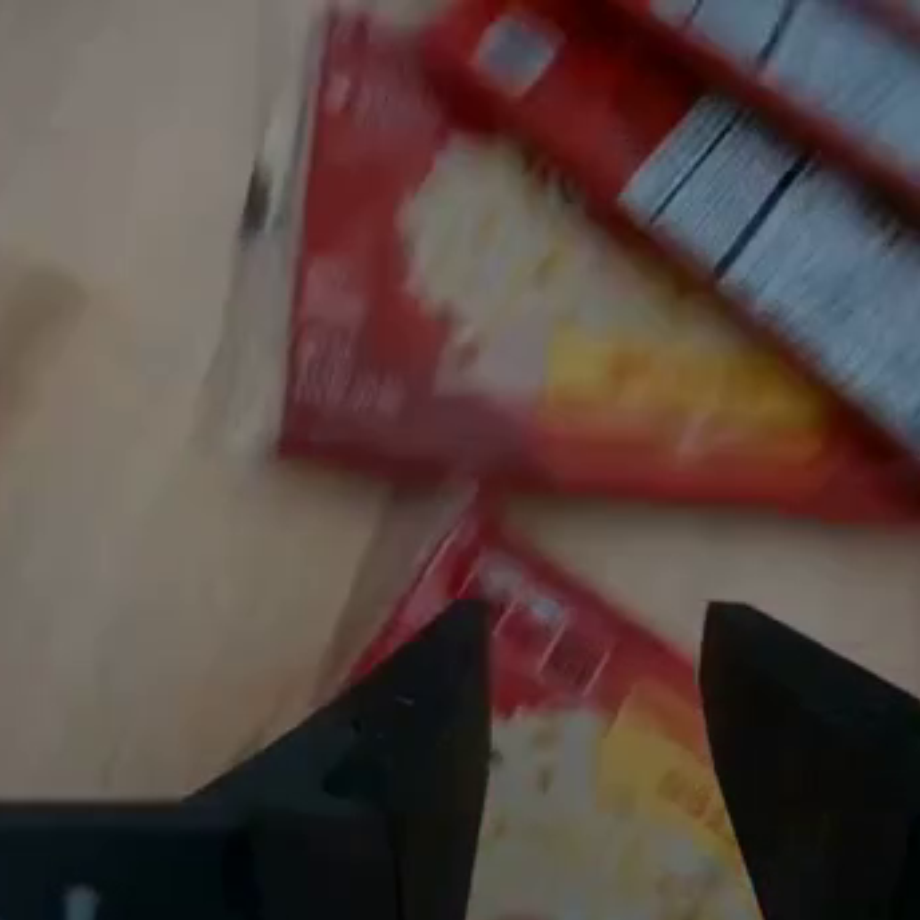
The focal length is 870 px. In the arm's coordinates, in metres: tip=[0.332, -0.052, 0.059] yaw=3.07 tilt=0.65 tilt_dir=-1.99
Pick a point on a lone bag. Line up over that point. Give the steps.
Lone bag: at (562, 806)
Spot straight below the gripper: (509, 666)
Offset right in the picture: about 0.011 m
Offset up in the picture: about -0.025 m
Picture right, in the arm's axes = (cos(yaw), sin(yaw)) = (cos(3.07), sin(3.07)) = (-0.997, 0.072)
Picture up, in the arm's axes = (-sin(yaw), cos(yaw)) = (-0.072, -0.997)
Move = offset right * picture right + offset up * picture up = 0.011 * (-0.997, 0.072) + (-0.025) * (-0.072, -0.997) = (-0.009, 0.026) m
Goal = tip + move = (0.332, -0.052) + (-0.009, 0.026) = (0.323, -0.026) m
Length of the move = sqrt((-0.009)^2 + 0.026^2) = 0.028 m
Already lined up (within 0.02 m)? 0.028 >= 0.02, so no
